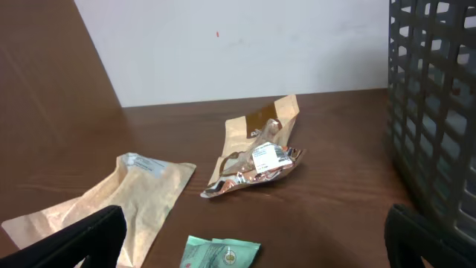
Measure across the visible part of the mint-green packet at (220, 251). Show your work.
True span ≈ 7.5 cm
Endpoints: (184, 251), (256, 251)
Span in pixels = 256 - 184 = 72 px
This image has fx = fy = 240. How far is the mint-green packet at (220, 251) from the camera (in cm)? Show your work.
Distance from the camera = focal length × true span / span in pixels = 240 × 7.5 / 72 = 25.0 cm
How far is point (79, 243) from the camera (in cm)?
6.9
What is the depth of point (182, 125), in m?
0.572
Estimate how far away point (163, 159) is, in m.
0.459
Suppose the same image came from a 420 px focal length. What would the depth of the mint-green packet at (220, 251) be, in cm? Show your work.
Distance from the camera = focal length × true span / span in pixels = 420 × 7.5 / 72 = 43.8 cm
